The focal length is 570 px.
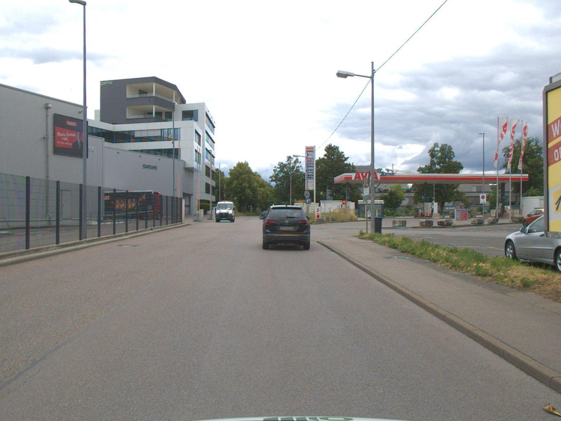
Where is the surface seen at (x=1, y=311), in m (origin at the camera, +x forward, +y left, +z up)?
(8.29, 4.08, -1.41)

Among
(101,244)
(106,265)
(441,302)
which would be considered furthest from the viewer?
(101,244)

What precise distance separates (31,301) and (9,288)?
178 cm

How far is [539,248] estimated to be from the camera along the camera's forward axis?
46.8 ft

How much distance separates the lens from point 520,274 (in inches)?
449

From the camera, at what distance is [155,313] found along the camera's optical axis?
840 cm

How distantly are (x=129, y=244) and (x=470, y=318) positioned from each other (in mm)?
18397

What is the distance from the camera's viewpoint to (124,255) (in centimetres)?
1827

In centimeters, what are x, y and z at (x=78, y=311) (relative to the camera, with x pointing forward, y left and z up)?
(844, 302, -143)

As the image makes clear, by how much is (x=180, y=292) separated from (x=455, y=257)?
27.3 feet

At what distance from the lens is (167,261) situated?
53.1 feet

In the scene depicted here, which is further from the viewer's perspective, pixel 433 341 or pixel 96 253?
pixel 96 253

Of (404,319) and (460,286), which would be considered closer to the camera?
(404,319)

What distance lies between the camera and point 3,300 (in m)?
9.41

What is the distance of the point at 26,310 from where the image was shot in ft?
27.7

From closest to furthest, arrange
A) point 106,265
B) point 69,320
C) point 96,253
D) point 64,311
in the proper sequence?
1. point 69,320
2. point 64,311
3. point 106,265
4. point 96,253

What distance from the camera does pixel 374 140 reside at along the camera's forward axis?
27.3 m

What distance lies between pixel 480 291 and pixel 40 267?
10.6 m

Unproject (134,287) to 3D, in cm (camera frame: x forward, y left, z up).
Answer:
(1098, 284, -143)

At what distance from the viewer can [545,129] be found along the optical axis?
35.7ft

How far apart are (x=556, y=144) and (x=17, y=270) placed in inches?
480

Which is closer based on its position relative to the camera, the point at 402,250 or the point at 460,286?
the point at 460,286

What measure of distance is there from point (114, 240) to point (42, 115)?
2191 cm
